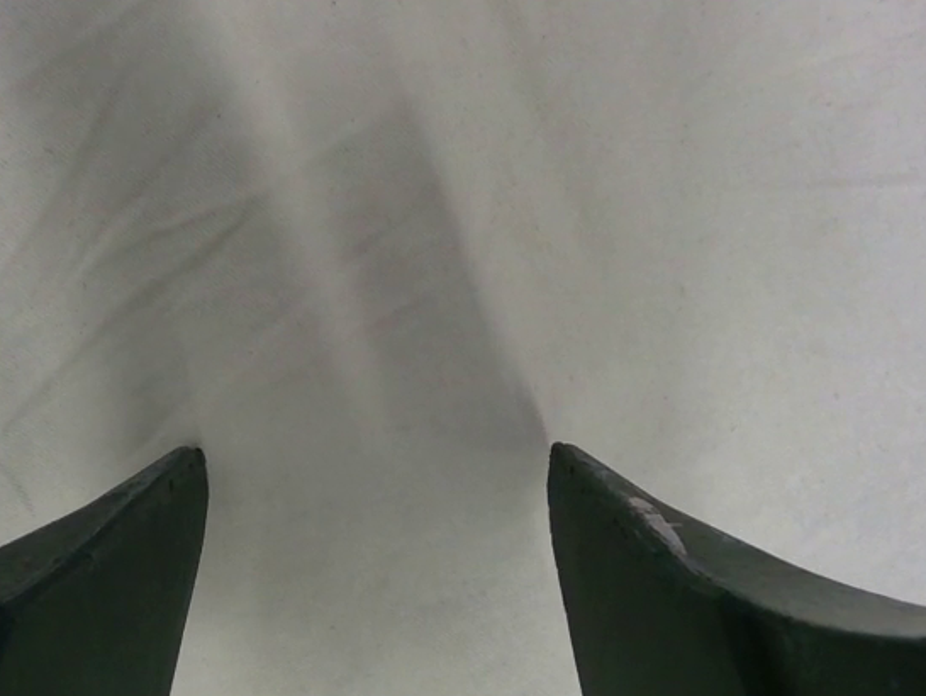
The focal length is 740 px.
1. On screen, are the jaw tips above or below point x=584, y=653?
above
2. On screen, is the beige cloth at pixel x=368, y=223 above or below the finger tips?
above
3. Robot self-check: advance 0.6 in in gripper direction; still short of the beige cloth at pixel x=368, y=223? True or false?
true
